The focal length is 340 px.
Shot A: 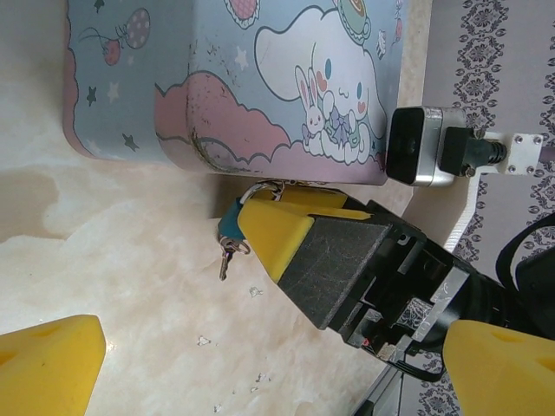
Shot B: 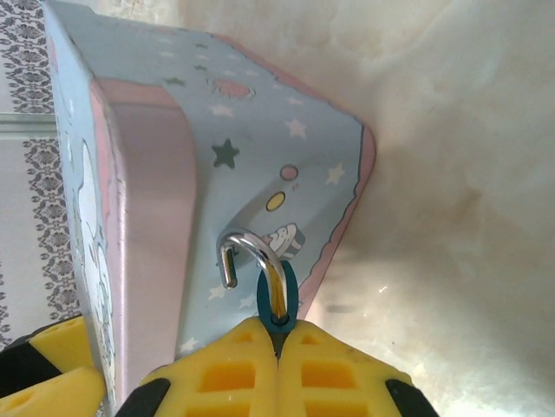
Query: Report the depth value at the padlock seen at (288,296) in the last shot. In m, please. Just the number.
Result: 0.091
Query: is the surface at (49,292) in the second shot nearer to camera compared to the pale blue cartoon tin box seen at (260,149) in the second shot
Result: no
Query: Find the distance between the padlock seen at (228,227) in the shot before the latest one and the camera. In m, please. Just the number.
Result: 0.185
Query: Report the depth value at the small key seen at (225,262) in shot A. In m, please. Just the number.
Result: 0.212
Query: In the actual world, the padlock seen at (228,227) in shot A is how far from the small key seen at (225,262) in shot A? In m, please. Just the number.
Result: 0.036
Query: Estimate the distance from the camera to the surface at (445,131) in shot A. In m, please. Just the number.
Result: 0.168
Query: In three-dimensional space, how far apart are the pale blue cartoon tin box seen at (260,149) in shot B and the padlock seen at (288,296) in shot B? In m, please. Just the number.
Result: 0.040
